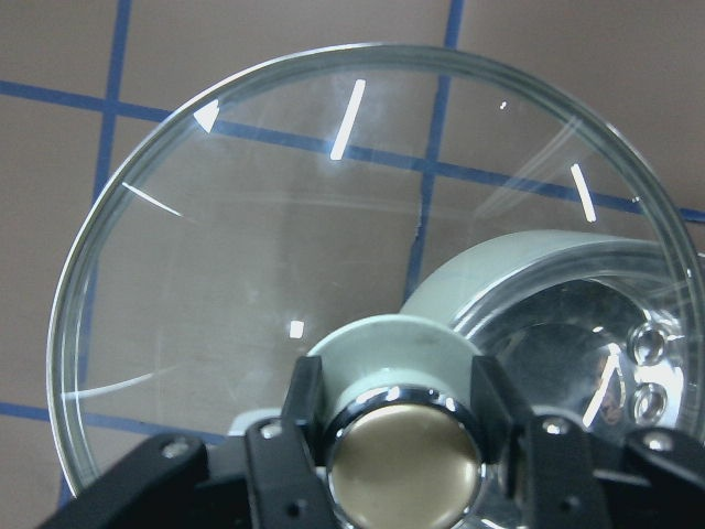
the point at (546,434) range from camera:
10.8 centimeters
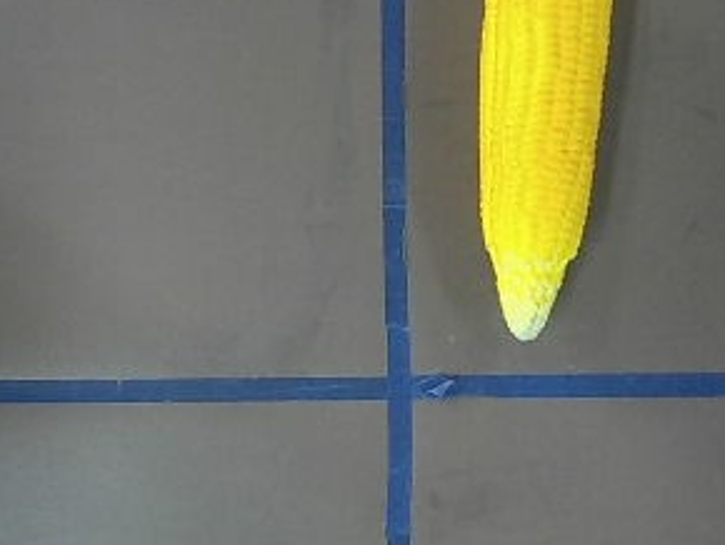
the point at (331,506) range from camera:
48.6 centimeters
